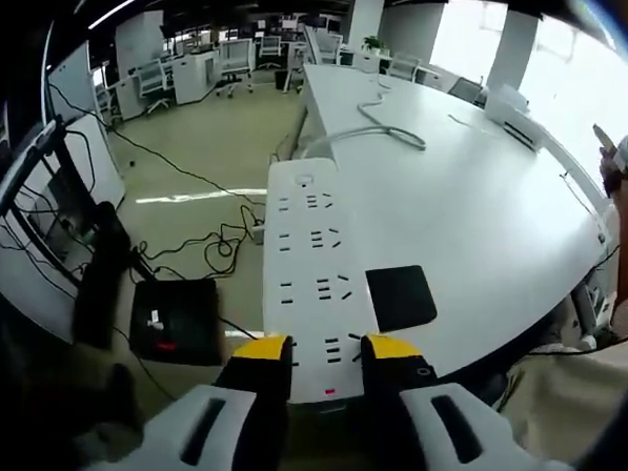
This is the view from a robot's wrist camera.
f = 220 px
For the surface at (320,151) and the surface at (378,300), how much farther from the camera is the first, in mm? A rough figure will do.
134 mm

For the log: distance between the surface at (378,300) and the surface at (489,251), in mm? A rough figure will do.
164 mm

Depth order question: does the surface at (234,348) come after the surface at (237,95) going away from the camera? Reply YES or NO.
NO

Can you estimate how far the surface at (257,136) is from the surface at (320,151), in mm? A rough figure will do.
1738 mm

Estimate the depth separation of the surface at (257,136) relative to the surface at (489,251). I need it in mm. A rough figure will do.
1567 mm

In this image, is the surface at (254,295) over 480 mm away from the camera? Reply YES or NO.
YES

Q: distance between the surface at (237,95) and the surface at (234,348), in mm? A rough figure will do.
3204 mm

